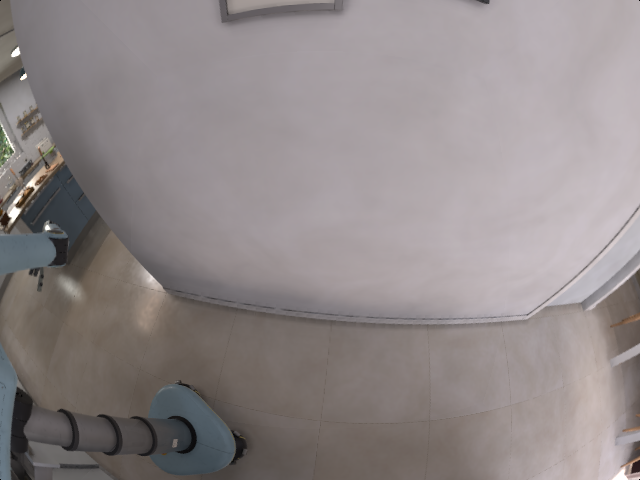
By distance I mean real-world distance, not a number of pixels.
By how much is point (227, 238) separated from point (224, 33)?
69.6cm

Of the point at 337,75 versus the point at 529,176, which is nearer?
the point at 337,75

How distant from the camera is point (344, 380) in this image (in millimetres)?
1152

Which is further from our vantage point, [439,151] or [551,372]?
[551,372]

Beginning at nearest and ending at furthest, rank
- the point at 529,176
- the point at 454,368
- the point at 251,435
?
1. the point at 529,176
2. the point at 251,435
3. the point at 454,368

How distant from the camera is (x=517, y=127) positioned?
0.39 meters

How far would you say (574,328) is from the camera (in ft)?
3.65

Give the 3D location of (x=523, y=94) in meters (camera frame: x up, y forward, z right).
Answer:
(0.325, 0.328, 0.454)

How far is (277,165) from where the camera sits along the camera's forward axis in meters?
0.59

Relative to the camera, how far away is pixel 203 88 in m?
0.43

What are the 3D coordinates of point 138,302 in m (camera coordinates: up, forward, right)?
(-0.474, 1.421, -1.377)

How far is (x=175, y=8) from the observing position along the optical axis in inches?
10.47

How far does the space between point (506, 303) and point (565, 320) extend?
40.03 inches

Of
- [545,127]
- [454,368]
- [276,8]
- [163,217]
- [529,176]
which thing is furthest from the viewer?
[454,368]

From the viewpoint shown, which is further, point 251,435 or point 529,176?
point 251,435

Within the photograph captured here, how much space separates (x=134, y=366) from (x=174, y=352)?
1.192 ft

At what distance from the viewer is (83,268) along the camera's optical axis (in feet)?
5.23

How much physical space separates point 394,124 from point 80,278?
282.1 cm

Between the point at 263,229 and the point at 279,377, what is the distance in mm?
872

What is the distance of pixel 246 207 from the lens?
2.390 feet

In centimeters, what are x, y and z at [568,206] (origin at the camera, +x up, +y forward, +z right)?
(11.7, 51.2, 86.9)

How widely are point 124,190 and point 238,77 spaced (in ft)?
2.23

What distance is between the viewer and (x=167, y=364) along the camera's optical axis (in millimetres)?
1162
